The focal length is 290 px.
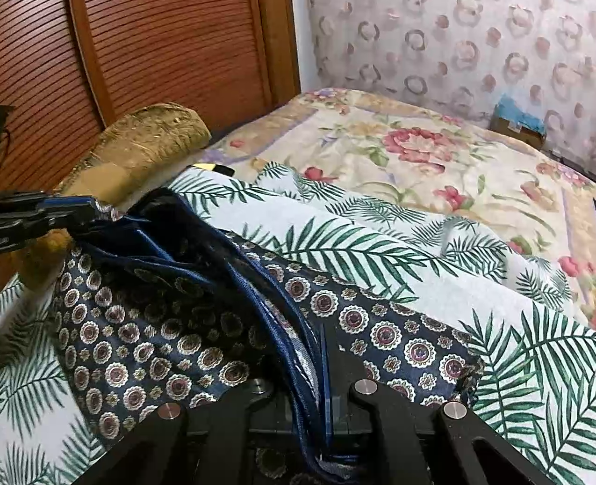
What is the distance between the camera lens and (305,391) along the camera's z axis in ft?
0.300

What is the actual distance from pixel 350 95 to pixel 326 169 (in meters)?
0.599

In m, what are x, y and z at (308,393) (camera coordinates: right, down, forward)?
(0.003, 0.052, 0.091)

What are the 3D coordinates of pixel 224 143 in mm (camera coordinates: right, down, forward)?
(-248, -332, 912)

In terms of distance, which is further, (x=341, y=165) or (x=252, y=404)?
(x=341, y=165)

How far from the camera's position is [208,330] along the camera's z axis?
159 millimetres

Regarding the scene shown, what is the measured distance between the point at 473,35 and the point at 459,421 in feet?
6.087

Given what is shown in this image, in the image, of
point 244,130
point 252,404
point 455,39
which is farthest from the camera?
point 455,39

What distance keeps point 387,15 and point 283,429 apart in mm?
1993

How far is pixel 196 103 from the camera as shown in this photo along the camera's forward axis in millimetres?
900

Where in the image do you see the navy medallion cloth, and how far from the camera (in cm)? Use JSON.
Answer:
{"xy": [202, 350], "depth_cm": 15.3}

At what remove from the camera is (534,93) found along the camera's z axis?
41.56 inches

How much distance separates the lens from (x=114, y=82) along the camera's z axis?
0.622m

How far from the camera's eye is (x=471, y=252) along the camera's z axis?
45.4 centimetres

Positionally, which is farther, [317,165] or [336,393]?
[317,165]

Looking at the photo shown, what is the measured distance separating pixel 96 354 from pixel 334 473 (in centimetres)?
16.4

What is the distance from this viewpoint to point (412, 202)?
0.688 m

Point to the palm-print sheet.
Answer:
(549, 359)

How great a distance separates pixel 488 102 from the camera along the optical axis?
1.298m
